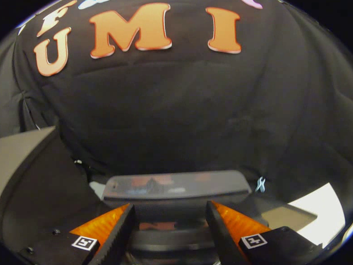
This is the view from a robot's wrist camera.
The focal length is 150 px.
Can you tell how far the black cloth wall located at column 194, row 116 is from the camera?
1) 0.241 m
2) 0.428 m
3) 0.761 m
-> 3
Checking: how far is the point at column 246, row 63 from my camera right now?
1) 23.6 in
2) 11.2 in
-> 1
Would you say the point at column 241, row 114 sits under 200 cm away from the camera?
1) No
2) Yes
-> 2
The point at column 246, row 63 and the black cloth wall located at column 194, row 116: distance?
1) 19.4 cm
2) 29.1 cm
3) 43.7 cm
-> 3
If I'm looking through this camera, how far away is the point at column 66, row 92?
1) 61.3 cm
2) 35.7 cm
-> 1
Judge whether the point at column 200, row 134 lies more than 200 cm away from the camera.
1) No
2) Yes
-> 1
